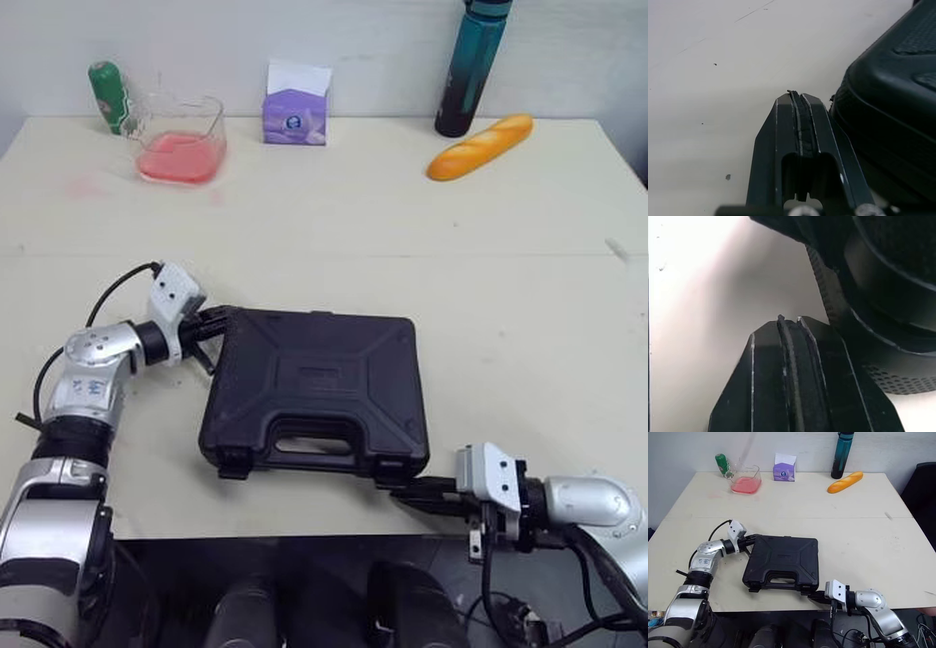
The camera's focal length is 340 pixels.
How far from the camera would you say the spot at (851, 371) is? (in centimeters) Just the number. 6.8
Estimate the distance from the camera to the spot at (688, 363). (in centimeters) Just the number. 10.8
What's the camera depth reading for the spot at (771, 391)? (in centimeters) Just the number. 6.3
